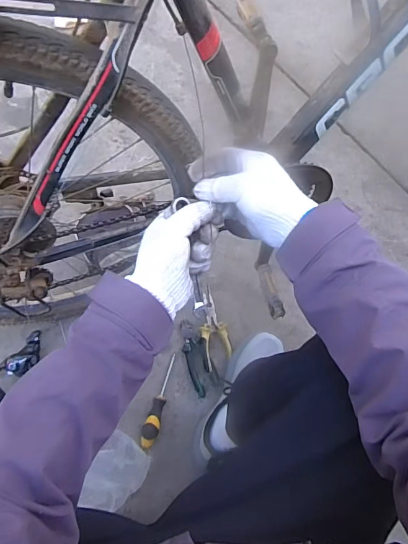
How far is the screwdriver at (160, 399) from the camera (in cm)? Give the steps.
Opposite edges: (175, 353), (143, 449)
Actual size parallel to the image plane: about 21.9 cm
Size in pixels = sqrt((175 - 143)^2 + (449 - 353)^2) = 101 px
Focal length: about 420 px
Distance from the camera = focal length * actual size / size in pixels = 420 * 21.9 / 101 = 91.1 cm
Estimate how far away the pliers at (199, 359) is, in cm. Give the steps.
Opposite edges: (180, 323), (207, 393)
Actual size parallel to the image plane: about 16.8 cm
Size in pixels = sqrt((207 - 180)^2 + (393 - 323)^2) = 75 px
Distance from the camera = focal length * actual size / size in pixels = 420 * 16.8 / 75 = 94.1 cm
